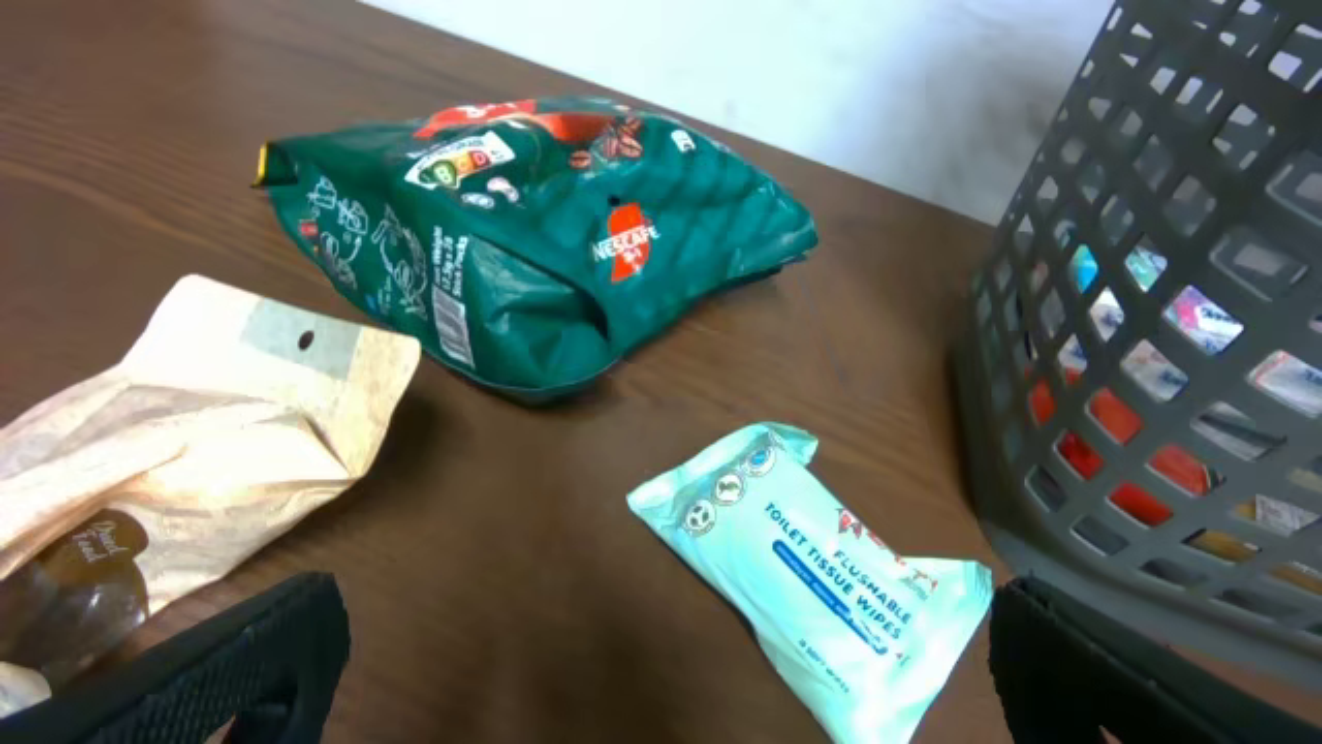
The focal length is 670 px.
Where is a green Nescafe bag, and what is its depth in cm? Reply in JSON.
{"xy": [525, 226], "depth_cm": 27.6}
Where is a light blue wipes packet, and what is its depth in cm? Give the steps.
Position in the image: (864, 616)
Endpoints: (722, 438), (940, 687)
Size in the image = sqrt((940 - 722)^2 + (687 - 438)^2) = 331 px
Actual size ≈ 11.6 cm
Distance from the camera = focal length * actual size / size in the image = 670 * 11.6 / 331 = 23.5 cm
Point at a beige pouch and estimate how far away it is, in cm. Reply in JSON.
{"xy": [180, 455], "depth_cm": 19.2}
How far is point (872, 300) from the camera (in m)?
0.45
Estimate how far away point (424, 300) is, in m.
0.28
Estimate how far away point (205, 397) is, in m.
0.24
